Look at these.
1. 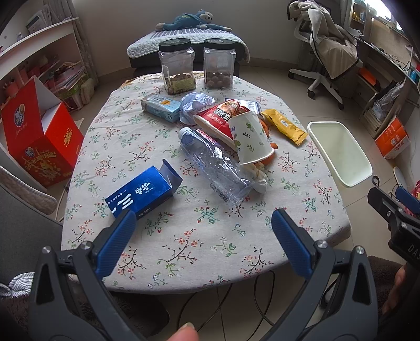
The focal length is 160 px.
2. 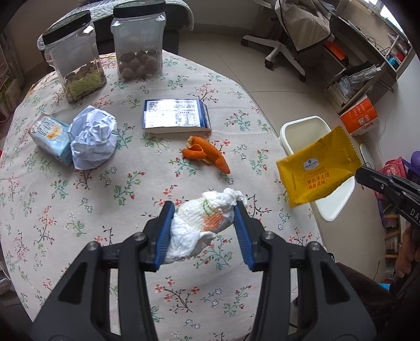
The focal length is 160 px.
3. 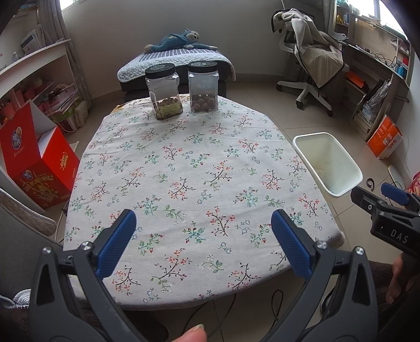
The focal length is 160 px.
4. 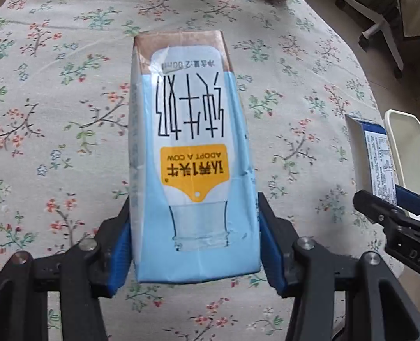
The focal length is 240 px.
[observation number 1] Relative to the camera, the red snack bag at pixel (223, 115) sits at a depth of 0.30 meters.
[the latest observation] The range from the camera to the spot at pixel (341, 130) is 0.29 meters.
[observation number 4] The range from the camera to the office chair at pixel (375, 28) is 0.88 meters.
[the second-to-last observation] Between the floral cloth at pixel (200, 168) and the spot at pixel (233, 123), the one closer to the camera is the floral cloth at pixel (200, 168).
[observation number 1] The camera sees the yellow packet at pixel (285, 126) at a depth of 0.37 meters.
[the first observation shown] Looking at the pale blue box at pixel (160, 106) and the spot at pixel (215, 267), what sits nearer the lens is the spot at pixel (215, 267).
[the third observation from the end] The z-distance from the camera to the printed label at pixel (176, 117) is 0.23 meters.
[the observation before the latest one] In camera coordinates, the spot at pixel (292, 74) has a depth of 1.25 meters.
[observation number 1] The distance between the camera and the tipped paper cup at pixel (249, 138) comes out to 0.25 meters.
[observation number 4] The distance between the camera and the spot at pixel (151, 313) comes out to 0.17 meters.
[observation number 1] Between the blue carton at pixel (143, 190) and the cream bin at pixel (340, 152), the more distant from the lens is the cream bin.
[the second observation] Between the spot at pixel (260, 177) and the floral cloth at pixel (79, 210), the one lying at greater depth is the spot at pixel (260, 177).
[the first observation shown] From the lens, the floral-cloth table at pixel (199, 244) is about 0.23 meters away.
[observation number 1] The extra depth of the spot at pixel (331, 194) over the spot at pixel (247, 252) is 0.04 meters.
